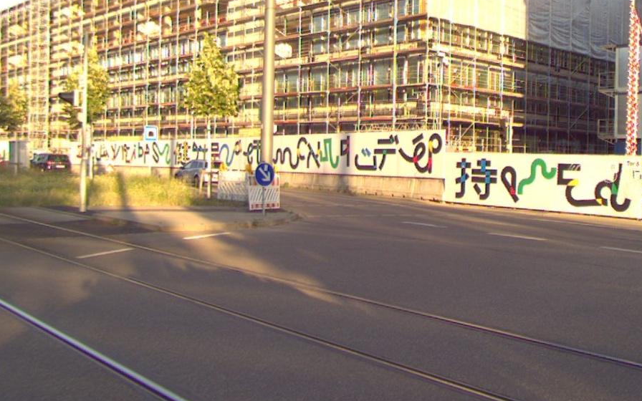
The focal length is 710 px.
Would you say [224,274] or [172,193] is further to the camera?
[172,193]

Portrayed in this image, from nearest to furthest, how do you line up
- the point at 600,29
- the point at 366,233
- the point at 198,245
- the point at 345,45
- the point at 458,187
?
1. the point at 198,245
2. the point at 366,233
3. the point at 458,187
4. the point at 345,45
5. the point at 600,29

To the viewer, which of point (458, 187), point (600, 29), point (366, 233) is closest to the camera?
point (366, 233)

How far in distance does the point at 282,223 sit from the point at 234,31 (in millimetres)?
46086

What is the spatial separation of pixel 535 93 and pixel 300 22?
1946 centimetres

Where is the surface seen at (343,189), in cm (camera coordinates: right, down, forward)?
(116, -56, 3561)

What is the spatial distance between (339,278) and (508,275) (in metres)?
2.33

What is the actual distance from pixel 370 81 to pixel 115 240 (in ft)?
120

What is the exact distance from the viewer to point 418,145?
1220 inches

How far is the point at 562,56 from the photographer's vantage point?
5514 centimetres

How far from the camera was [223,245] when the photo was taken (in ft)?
38.6

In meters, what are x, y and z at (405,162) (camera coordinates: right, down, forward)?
(3.83, -1.65, 31.91)

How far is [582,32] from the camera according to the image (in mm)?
53560

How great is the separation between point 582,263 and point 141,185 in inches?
751

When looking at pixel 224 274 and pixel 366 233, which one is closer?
pixel 224 274

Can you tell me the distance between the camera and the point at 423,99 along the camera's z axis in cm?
4425

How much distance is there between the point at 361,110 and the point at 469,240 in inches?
1407

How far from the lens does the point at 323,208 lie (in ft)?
74.3

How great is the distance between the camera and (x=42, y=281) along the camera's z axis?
8.35m

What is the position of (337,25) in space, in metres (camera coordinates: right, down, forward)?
(1.12, -11.42, 47.59)

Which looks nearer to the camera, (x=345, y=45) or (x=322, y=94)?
(x=345, y=45)

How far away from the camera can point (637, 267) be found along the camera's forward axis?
10539 millimetres

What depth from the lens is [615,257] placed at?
462 inches
